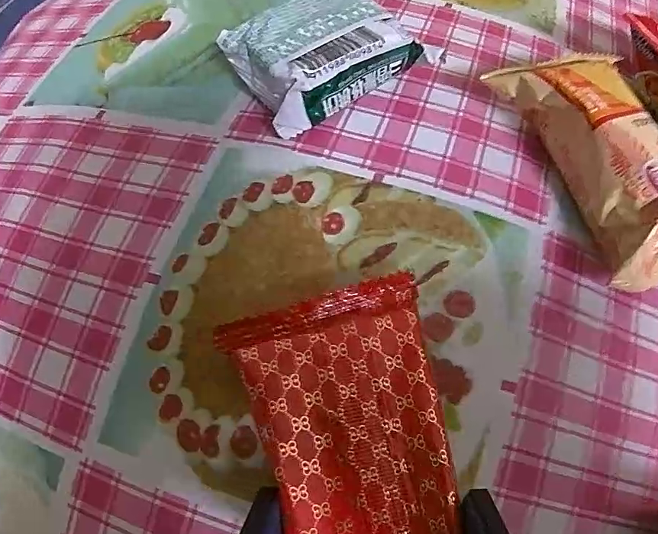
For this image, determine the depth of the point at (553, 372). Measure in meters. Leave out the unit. 0.133
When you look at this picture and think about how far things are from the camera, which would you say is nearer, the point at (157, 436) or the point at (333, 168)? point at (157, 436)
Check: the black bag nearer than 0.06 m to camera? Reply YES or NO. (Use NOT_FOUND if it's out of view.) NOT_FOUND
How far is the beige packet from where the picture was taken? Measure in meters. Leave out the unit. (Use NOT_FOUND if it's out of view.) 0.127
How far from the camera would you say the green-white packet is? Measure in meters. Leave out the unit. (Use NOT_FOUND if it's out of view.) 0.157
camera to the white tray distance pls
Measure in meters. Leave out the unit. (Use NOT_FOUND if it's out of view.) NOT_FOUND
